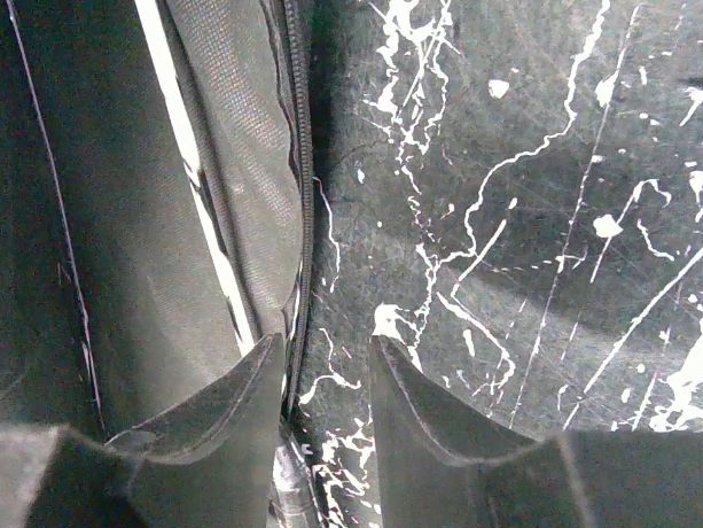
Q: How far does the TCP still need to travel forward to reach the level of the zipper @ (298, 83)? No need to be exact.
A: ~0.07 m
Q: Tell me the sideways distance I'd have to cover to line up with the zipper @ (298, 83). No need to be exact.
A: left: 0.01 m
